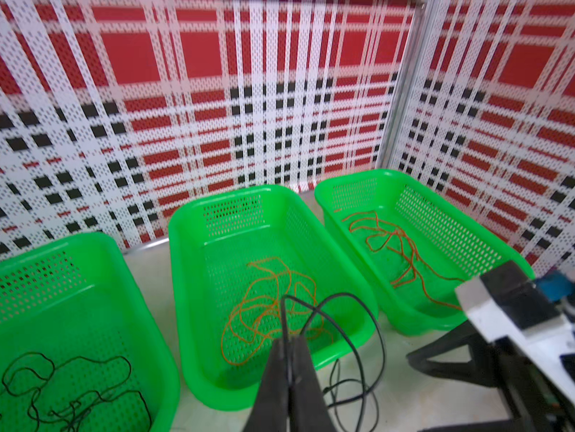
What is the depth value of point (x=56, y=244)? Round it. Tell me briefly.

Judging by eye, point (x=56, y=244) is 16 inches from the camera.

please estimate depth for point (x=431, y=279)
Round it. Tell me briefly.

The picture puts point (x=431, y=279) at a depth of 19 inches.

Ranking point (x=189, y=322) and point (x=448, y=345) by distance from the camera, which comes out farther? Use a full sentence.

Of the two, point (x=189, y=322) and point (x=448, y=345), the farther is point (x=189, y=322).

